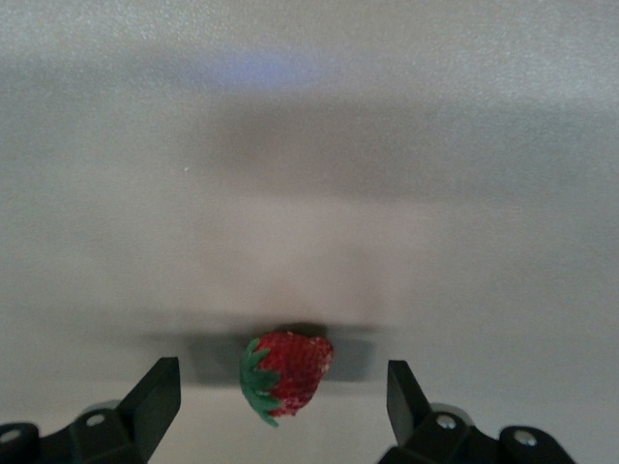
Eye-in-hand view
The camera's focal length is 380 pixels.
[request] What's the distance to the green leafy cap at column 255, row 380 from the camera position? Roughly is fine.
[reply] roughly 130 millimeters
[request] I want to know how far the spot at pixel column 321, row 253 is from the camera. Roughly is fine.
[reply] roughly 139 millimeters
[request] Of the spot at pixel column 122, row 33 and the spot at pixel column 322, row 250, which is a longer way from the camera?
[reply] the spot at pixel column 322, row 250
